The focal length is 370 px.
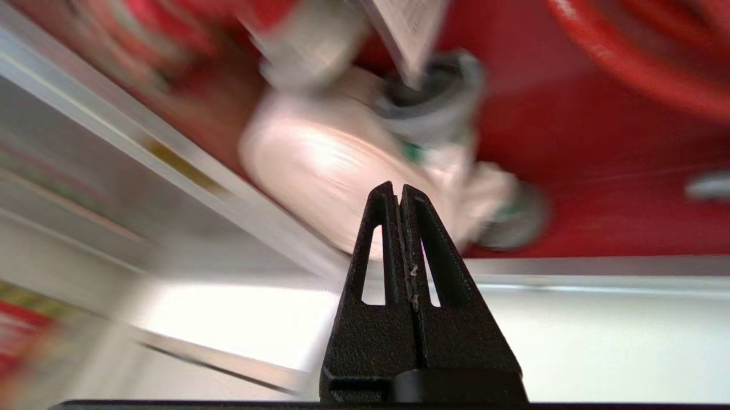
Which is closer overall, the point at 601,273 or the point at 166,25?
the point at 166,25

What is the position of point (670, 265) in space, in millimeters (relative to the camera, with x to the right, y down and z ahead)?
(313, 63, 383)

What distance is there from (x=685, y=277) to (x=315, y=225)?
40.2 centimetres

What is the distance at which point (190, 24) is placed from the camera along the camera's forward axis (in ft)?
0.962

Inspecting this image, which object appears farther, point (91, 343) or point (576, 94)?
point (91, 343)

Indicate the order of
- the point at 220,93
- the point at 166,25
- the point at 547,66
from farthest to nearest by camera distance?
the point at 220,93
the point at 547,66
the point at 166,25

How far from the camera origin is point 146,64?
1.081 ft

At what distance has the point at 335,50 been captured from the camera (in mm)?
284

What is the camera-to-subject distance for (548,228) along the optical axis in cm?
48.8

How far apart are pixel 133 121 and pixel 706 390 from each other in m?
0.576

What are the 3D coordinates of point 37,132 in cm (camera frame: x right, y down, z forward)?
(-35.8, -7.8, 39.5)

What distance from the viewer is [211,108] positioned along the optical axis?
0.415 metres

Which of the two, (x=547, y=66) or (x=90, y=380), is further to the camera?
(x=90, y=380)

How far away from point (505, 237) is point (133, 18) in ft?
1.497

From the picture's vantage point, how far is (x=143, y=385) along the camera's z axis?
89.2 cm

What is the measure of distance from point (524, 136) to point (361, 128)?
20.6 cm

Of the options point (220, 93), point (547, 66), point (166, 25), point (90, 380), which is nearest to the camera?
point (166, 25)

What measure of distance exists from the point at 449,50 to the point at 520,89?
8.7 centimetres

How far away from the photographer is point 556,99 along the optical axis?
38.6 centimetres

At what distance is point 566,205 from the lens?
0.487 meters

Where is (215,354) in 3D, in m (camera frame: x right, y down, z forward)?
(-0.317, 0.308, 0.758)

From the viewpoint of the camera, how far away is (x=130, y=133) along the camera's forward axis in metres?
0.345

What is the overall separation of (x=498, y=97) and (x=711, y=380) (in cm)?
32.7
